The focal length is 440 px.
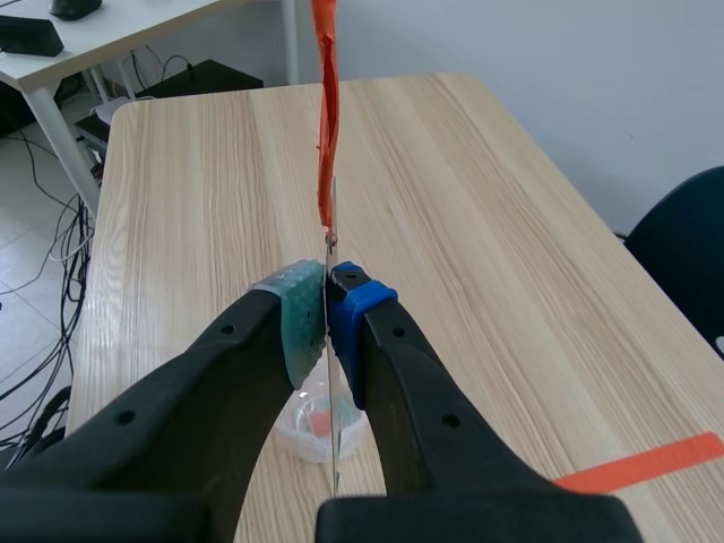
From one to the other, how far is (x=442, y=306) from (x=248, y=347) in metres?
0.395

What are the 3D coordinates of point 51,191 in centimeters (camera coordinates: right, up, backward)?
(-115.2, 28.1, -158.4)

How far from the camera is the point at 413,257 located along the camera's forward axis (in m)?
0.509

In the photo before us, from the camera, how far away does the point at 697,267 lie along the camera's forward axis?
1.845 ft

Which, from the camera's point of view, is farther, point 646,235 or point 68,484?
point 646,235

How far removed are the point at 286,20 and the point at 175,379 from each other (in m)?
1.259

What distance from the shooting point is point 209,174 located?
1.917ft

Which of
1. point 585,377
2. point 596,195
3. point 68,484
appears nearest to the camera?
point 68,484

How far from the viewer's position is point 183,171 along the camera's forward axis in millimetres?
587

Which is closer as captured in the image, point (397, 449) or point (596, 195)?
point (397, 449)

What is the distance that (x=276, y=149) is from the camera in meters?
0.627

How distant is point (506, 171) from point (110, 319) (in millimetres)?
522

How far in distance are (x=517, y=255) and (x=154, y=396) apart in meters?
0.499

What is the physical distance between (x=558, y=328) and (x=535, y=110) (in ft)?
2.474

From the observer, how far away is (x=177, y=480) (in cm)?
6.7

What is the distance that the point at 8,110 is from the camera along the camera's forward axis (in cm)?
177.5

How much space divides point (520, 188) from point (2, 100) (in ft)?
6.872

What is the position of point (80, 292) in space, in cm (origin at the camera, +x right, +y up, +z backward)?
(-78.3, -6.3, -118.8)

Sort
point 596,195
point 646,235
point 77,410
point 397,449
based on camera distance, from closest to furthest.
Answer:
point 397,449 < point 77,410 < point 646,235 < point 596,195

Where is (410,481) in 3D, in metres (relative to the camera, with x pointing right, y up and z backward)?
(0.006, -0.032, -0.067)

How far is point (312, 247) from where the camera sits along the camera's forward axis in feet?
1.677

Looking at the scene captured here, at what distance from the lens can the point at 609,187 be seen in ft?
3.394
